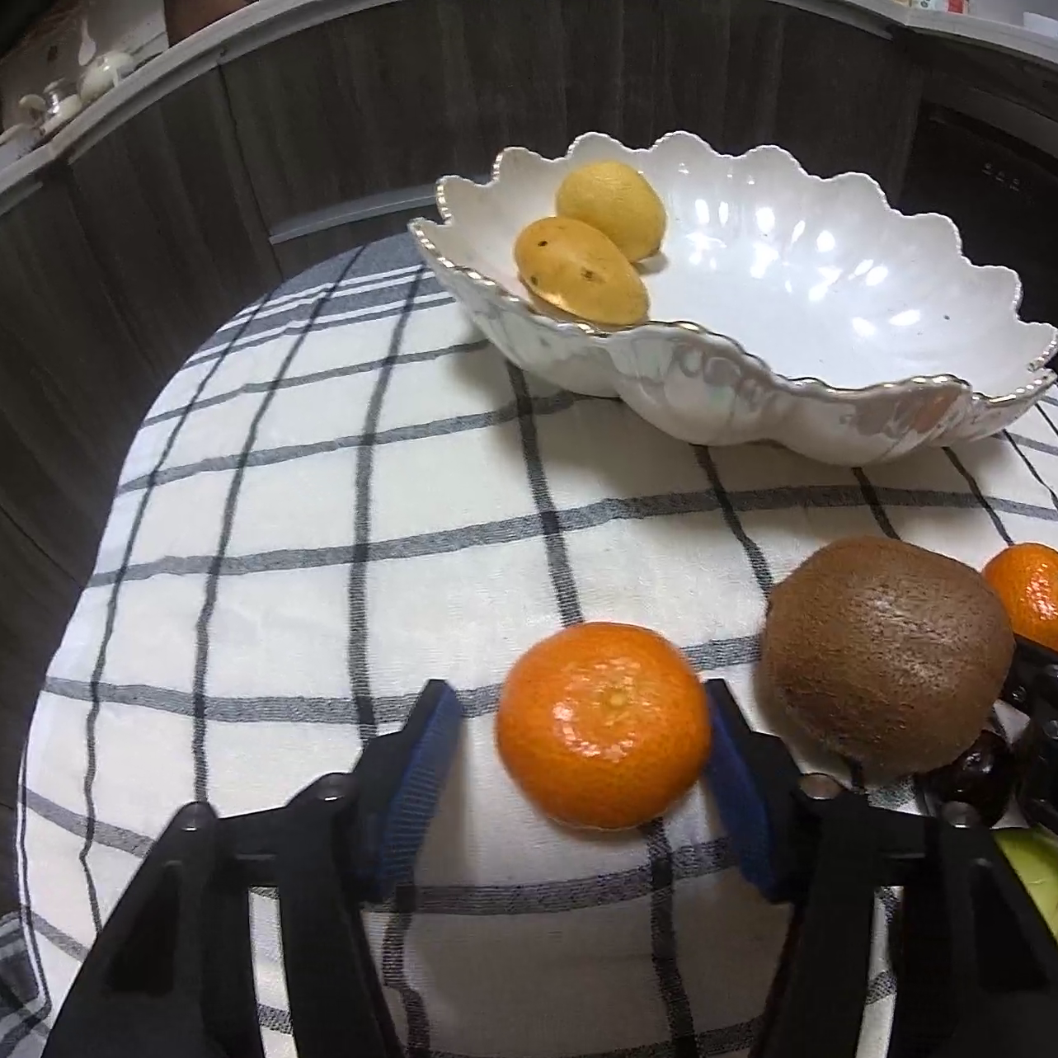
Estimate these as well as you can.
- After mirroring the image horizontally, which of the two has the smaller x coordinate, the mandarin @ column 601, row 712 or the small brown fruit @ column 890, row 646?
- The small brown fruit.
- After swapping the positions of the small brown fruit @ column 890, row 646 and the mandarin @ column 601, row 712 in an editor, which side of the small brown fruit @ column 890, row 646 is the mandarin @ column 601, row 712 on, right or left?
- Right.
